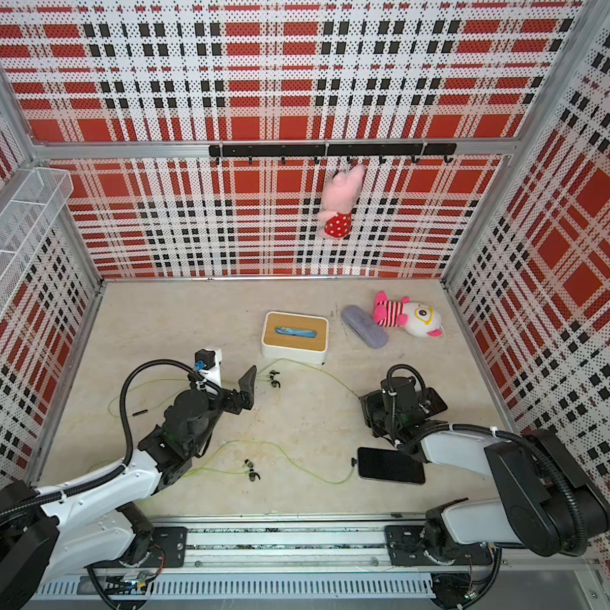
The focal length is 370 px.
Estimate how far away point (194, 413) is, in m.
0.601
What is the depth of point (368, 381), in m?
0.998
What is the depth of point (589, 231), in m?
0.748
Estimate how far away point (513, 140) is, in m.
0.906
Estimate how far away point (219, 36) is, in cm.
75.0
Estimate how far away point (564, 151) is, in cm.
80.6
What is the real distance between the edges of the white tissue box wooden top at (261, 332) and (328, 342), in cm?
18.7
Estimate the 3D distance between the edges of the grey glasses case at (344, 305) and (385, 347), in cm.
17.4
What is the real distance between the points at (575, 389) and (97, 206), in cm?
124.6
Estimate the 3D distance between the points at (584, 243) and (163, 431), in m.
0.904
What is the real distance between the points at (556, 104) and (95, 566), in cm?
136.9
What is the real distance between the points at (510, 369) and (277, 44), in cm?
96.1
